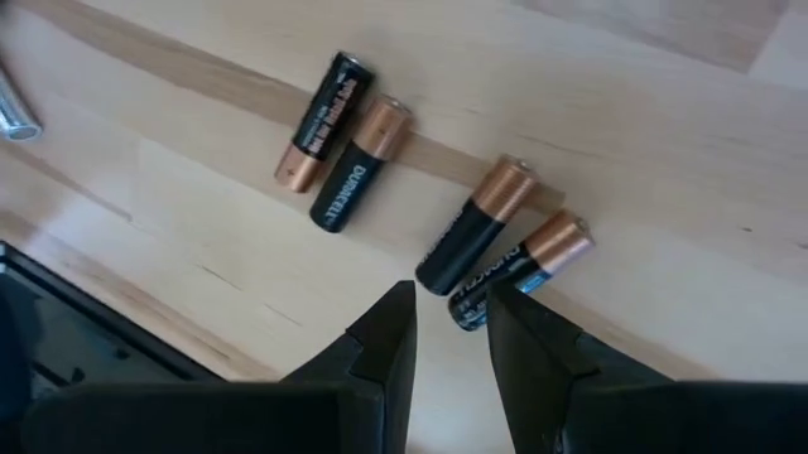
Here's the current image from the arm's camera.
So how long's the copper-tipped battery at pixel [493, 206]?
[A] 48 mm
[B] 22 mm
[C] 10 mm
[A] 48 mm
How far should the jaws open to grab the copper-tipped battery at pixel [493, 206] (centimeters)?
1.3 cm.
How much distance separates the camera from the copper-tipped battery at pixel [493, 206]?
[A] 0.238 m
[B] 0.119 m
[B] 0.119 m
